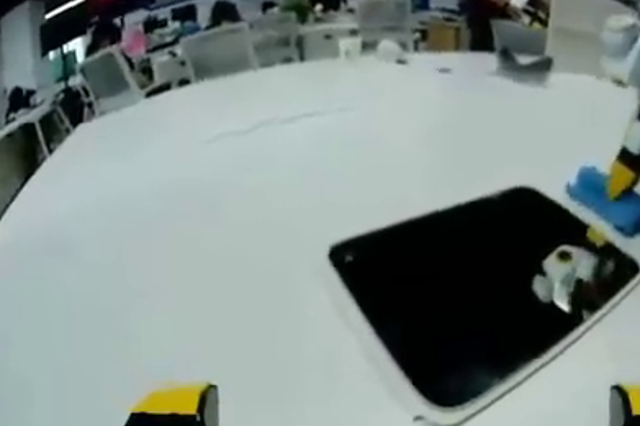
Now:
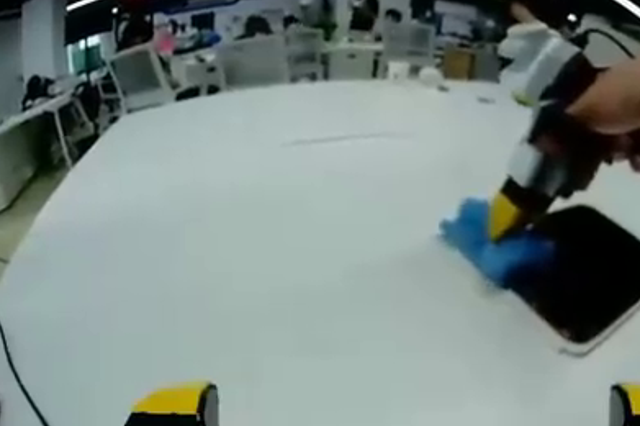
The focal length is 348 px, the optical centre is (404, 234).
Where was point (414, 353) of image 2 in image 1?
[224, 401]
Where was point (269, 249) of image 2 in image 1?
[135, 268]
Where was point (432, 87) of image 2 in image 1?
[391, 61]
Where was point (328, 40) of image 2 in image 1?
[302, 22]
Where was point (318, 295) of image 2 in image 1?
[157, 322]
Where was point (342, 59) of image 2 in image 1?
[318, 40]
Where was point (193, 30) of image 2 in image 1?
[176, 23]
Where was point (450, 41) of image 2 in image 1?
[436, 16]
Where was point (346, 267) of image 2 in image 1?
[192, 288]
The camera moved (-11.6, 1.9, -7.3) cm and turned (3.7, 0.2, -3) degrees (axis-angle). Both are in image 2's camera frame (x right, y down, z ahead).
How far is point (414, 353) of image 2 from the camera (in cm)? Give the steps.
Same point in image 1: (224, 401)
Lens distortion: too large to triangulate
Estimated depth ≈ 23.0 cm
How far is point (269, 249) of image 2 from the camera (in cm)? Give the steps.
Same point in image 1: (135, 268)
Lens distortion: too large to triangulate
Estimated depth ≈ 31.3 cm
